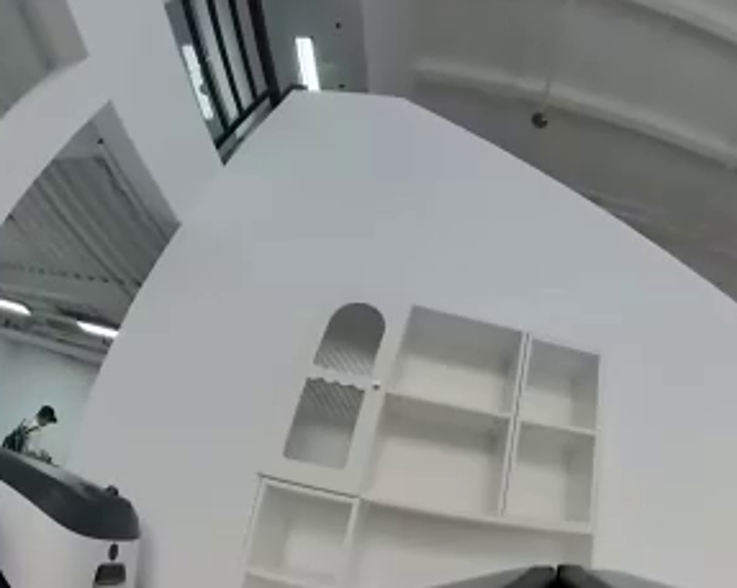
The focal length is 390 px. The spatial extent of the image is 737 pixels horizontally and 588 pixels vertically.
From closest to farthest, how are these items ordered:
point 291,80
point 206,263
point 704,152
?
1. point 206,263
2. point 704,152
3. point 291,80

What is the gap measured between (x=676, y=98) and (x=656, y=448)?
182.80 inches

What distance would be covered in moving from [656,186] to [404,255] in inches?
174.10

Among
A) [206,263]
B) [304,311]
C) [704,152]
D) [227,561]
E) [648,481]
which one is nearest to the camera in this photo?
[648,481]

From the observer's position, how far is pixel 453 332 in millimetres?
1385

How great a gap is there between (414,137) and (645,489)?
2.27 meters

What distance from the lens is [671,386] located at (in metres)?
1.25

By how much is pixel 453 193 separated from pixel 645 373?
1328 millimetres

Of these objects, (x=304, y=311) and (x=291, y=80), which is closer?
(x=304, y=311)

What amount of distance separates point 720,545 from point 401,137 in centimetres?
269.3

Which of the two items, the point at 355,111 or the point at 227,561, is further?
the point at 355,111

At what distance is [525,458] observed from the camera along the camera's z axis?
1212mm

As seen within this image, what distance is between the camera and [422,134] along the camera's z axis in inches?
94.98

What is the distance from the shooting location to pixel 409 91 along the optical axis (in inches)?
202.44

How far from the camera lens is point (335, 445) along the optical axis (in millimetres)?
1097

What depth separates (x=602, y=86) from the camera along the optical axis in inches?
157.04

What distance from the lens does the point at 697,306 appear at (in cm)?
146.0

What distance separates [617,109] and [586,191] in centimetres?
115.6

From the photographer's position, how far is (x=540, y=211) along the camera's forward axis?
6.296ft

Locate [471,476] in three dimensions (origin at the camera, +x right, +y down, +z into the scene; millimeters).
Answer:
(315, 621, 1210)

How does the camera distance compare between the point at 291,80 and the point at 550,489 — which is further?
the point at 291,80

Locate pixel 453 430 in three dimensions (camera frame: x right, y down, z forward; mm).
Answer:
(277, 479, 1313)

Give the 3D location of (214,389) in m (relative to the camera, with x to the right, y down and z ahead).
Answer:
(-0.634, 0.354, 1.643)
